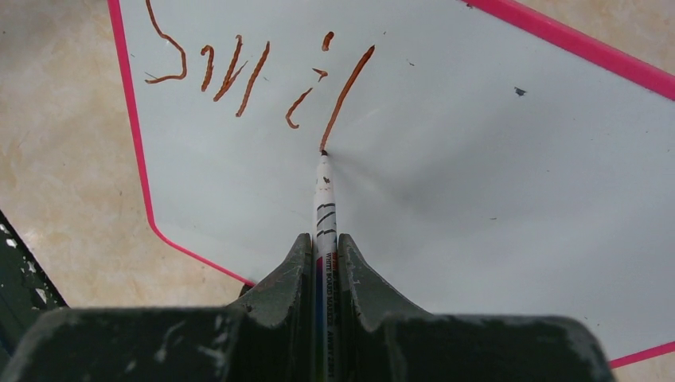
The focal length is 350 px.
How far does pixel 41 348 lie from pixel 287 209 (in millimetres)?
196

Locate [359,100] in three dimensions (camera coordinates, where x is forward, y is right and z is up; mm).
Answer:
(158, 10, 43)

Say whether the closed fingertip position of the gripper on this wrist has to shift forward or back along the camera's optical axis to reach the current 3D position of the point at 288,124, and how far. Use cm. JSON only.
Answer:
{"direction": "forward", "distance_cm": 3.2}

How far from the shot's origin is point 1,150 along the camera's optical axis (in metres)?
0.35

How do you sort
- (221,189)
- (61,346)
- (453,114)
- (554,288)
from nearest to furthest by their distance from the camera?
(61,346) < (453,114) < (554,288) < (221,189)

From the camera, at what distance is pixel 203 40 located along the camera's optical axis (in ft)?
0.54

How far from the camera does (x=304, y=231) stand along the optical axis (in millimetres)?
237

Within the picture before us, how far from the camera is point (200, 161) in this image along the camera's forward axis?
0.23 m

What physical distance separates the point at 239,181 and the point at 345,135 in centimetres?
8.9

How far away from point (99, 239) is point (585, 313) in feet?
1.35

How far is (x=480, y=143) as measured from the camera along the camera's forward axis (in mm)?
152

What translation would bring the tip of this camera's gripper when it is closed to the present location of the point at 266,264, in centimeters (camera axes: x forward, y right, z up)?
(13.5, -5.5, -3.8)

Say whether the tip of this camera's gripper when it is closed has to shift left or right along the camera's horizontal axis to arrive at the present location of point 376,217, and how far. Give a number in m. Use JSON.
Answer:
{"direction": "right", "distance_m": 0.027}

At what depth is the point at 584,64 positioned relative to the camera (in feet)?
0.39

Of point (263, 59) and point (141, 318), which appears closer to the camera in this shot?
point (141, 318)

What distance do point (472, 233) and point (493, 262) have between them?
0.03 meters

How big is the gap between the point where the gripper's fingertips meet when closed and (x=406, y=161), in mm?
57

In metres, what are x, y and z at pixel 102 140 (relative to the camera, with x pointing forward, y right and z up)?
(0.347, -0.240, 0.054)

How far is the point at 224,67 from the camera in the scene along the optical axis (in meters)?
0.17

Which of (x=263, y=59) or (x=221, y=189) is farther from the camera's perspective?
(x=221, y=189)

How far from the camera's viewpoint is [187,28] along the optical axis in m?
0.16

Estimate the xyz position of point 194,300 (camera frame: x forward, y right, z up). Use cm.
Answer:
(34.1, -14.3, -10.6)

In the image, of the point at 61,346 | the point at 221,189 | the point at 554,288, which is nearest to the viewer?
the point at 61,346

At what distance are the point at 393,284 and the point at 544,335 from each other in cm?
21.5

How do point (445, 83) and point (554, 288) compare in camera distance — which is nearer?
point (445, 83)

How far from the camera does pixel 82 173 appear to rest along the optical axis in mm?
346

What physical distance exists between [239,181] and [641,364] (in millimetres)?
419
